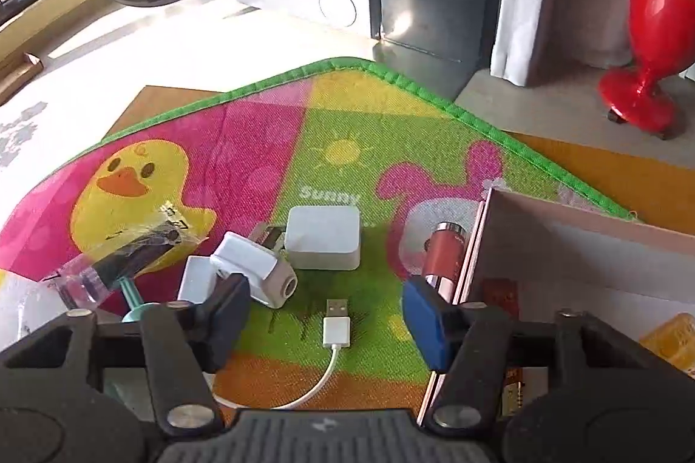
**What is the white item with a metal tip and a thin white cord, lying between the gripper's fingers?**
A USB cable

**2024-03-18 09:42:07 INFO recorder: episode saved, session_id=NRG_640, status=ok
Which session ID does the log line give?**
NRG_640

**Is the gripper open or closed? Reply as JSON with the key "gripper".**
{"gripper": "open"}

**ok so the white square charger near (323,238) and the bright play mat near (295,131), which one is further away from the camera in this shot**
the bright play mat

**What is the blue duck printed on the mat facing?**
The duck printed on the mat is yellow, not blue, and it faces the viewer, turned a little to the left.

